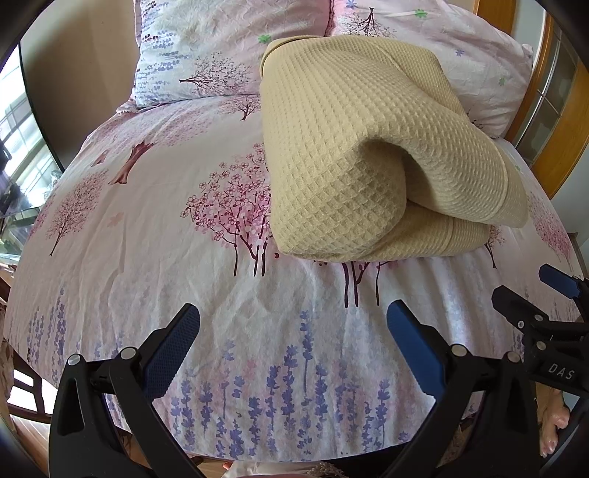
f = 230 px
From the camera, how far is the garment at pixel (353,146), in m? ~0.090 meters
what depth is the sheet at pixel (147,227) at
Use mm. ~194 millimeters
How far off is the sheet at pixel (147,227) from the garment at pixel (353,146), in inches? ~8.0 inches
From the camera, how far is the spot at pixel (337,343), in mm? ~148 millimeters
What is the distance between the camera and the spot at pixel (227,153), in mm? ~261 millimeters
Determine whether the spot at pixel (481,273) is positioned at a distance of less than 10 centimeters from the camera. no
